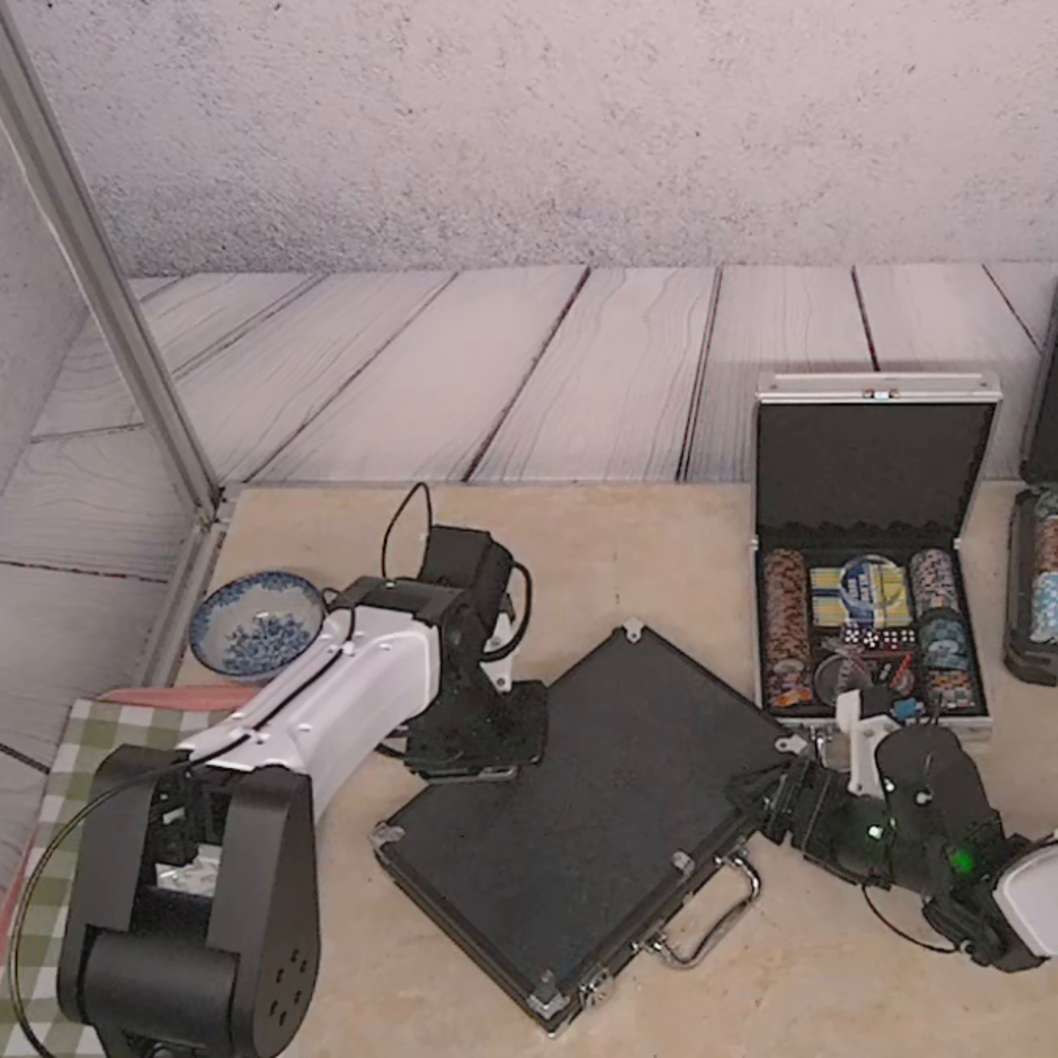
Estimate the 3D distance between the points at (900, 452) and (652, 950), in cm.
46.0
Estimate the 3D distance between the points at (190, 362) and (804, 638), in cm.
65.4
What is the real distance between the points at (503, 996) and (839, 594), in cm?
46.5
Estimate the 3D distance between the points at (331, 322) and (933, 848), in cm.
73.6
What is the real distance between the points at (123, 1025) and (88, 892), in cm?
5.9
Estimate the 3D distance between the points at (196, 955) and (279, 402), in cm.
79.4
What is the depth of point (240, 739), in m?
0.539
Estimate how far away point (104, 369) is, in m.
1.108
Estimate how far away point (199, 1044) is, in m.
0.500
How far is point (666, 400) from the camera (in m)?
1.191
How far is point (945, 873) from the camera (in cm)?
78.1
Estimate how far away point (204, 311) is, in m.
1.105
